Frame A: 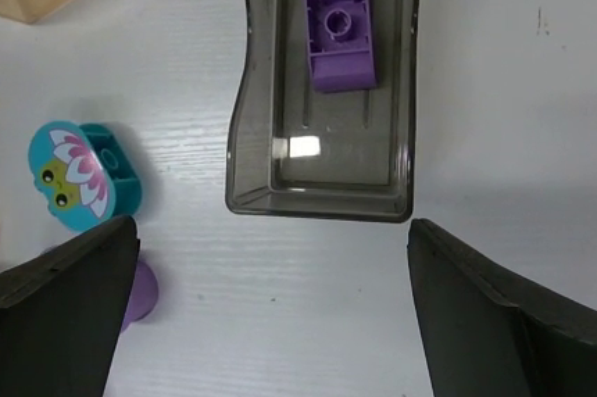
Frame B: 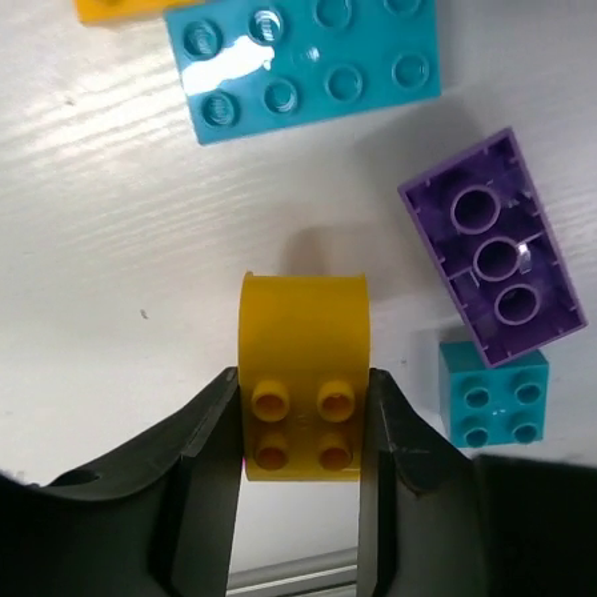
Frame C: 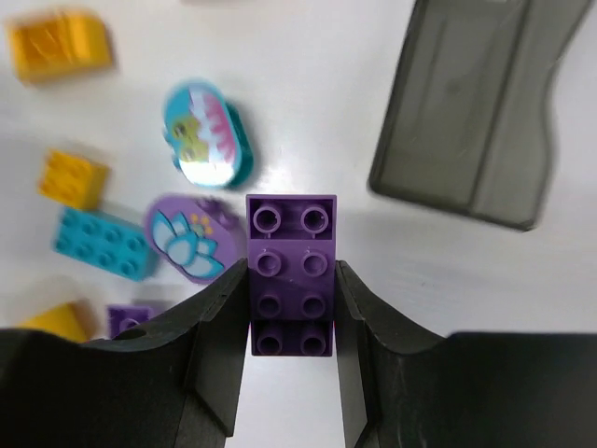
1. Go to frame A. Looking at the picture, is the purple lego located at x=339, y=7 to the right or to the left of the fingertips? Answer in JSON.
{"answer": "right"}
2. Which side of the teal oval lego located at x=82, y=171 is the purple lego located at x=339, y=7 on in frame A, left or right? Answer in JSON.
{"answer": "right"}
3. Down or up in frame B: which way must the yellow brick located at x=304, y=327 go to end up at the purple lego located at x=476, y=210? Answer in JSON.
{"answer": "up"}
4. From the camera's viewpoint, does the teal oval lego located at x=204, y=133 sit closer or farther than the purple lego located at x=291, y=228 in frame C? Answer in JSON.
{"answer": "farther"}
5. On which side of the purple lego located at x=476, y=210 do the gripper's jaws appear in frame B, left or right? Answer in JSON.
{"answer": "left"}
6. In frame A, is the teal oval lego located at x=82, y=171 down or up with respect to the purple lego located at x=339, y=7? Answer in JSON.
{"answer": "down"}
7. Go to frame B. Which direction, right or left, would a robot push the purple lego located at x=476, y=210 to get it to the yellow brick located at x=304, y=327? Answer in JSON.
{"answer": "left"}
